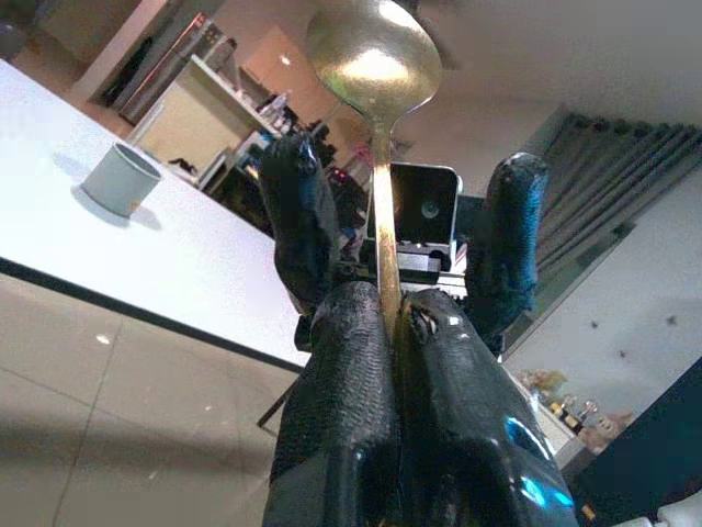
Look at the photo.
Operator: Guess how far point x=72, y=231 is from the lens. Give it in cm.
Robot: 50.4
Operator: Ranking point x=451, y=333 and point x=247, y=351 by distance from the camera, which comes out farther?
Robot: point x=247, y=351
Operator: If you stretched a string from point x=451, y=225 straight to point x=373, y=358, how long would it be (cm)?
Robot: 15.2
